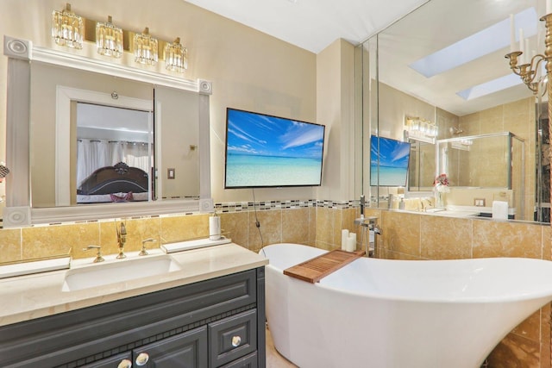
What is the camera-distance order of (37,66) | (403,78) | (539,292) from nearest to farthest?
(539,292) → (37,66) → (403,78)

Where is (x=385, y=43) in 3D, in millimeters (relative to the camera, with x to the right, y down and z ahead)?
(1070, -1368, 2424)

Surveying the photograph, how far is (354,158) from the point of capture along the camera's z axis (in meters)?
2.60

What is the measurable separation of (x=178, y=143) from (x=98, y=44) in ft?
2.42

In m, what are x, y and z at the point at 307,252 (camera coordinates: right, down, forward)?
(0.30, 0.64, 2.34)

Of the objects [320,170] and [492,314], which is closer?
[492,314]

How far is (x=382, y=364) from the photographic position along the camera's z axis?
1.36 metres

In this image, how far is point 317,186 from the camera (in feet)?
8.75

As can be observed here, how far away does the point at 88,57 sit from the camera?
1.52 m

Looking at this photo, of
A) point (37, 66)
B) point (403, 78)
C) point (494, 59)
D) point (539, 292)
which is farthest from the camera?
point (403, 78)

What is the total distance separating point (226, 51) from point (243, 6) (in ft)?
1.17

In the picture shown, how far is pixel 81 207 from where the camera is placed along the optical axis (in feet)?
4.77

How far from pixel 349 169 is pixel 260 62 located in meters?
1.35

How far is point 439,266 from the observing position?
1797 millimetres

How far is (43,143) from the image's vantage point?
137 cm

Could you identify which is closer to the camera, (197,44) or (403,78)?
(197,44)

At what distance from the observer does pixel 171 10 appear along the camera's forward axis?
6.02 ft

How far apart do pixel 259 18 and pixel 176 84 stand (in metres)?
0.97

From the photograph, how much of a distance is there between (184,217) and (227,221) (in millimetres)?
366

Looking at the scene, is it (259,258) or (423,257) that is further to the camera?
(423,257)

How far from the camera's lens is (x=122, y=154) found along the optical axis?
158 centimetres

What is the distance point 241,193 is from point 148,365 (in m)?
1.31

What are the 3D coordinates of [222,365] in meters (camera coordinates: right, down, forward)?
(-0.28, 0.94, 1.29)
